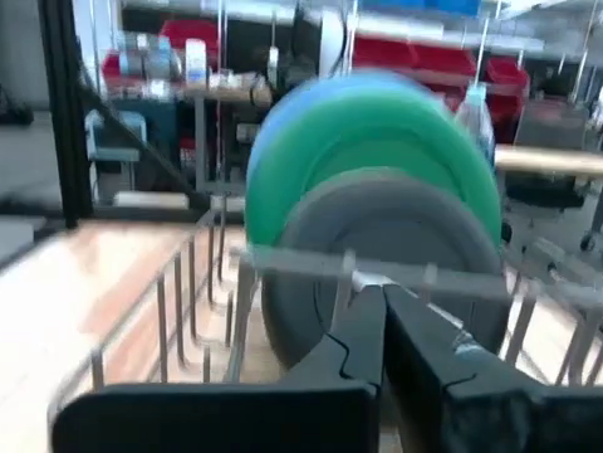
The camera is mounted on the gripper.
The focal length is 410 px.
| closest between the spot at pixel x=357, y=20 and the spot at pixel x=548, y=86 | The spot at pixel x=357, y=20 |
| range to the spot at pixel x=111, y=22 | 383 cm |
| lens-to-spot at pixel x=553, y=191 distance | 255 cm |
| line length the spot at pixel x=515, y=52 to the spot at pixel x=548, y=86 | 50 cm |
| distance between the spot at pixel x=553, y=191 and the spot at pixel x=480, y=57 | 168 cm |
| viewer distance to the spot at pixel x=515, y=52 | 391 cm |
| estimated depth of the spot at pixel x=480, y=57 | 358 cm |
